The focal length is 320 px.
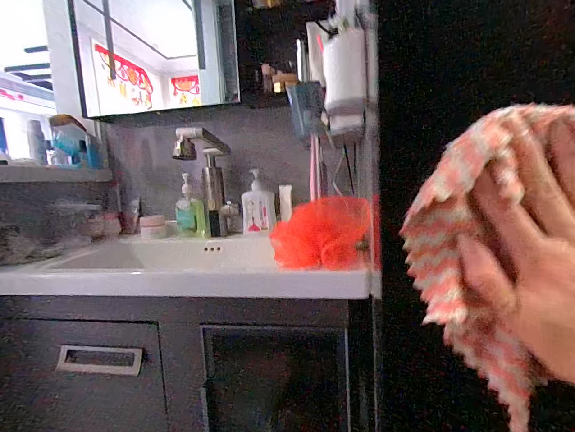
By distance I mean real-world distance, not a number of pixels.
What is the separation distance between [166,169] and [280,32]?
2.487 feet

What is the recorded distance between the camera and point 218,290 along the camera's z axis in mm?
956

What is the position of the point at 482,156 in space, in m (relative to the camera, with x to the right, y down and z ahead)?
(0.118, -0.036, 0.191)

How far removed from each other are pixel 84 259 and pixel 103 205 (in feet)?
0.65

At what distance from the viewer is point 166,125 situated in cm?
137.0

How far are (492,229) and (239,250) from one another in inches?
31.14

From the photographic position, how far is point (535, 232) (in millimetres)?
192

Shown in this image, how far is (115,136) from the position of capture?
1.19 metres

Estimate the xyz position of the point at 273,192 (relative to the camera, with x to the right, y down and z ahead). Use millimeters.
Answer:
(-42, -69, 943)

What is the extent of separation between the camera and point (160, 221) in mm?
1030

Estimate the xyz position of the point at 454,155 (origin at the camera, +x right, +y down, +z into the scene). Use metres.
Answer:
(0.106, -0.038, 0.202)

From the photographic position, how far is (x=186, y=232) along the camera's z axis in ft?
3.28

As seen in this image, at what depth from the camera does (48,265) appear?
29.74 inches

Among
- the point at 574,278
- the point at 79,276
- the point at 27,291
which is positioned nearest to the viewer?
the point at 574,278

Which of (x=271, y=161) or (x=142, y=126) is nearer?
(x=271, y=161)

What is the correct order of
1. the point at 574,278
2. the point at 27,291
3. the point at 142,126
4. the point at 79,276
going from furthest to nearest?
the point at 142,126
the point at 79,276
the point at 27,291
the point at 574,278

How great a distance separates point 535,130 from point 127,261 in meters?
1.19

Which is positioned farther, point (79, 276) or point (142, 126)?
point (142, 126)

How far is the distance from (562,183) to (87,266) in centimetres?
104.6

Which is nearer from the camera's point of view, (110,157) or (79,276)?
(79,276)

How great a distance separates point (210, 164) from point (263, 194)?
0.19 meters

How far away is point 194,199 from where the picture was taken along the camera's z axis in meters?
0.98

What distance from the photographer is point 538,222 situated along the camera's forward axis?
194 mm
